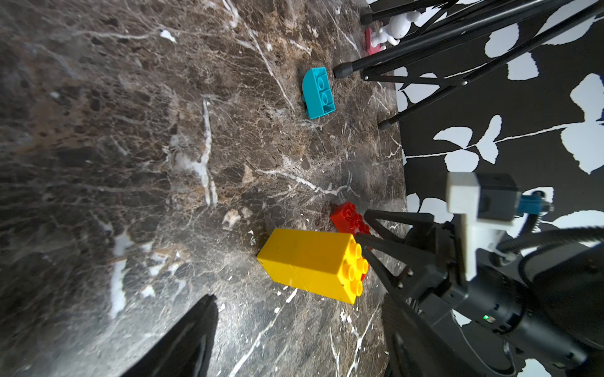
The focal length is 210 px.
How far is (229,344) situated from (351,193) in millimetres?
246

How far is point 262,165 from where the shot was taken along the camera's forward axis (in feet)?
0.63

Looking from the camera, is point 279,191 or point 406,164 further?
point 406,164

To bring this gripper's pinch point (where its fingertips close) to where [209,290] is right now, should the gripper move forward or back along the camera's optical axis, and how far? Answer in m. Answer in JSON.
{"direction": "forward", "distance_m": 0.049}

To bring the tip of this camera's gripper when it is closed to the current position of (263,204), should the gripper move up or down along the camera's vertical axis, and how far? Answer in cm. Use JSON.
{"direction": "up", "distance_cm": 3.2}

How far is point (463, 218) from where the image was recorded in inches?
7.39

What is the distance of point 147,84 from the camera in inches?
4.91

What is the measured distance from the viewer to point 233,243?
162 millimetres

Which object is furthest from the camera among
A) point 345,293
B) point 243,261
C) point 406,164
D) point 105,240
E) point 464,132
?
point 406,164

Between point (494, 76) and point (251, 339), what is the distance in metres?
0.79

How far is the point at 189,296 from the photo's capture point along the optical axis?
0.14 meters

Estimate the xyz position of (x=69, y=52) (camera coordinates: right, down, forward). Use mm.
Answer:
(-108, -58, 100)

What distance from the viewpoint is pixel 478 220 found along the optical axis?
18.1 cm

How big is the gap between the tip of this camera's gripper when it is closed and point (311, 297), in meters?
0.16

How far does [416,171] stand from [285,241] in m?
0.67

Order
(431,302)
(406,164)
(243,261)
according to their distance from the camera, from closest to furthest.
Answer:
(243,261), (431,302), (406,164)

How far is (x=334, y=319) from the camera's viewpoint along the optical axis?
268 millimetres

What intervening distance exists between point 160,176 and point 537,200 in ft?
0.92

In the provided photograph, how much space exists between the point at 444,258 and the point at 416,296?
0.04 meters

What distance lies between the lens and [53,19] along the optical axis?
0.10 metres

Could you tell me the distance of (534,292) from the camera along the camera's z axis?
19.4 centimetres

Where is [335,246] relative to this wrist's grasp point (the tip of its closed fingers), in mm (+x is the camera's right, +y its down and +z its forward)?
(27, -9, 52)

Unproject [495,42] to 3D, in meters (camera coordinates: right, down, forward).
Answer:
(0.528, -0.348, 0.559)

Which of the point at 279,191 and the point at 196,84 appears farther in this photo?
the point at 279,191

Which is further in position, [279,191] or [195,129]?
[279,191]

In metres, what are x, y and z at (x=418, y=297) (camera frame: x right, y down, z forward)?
(0.123, 0.109, 0.214)
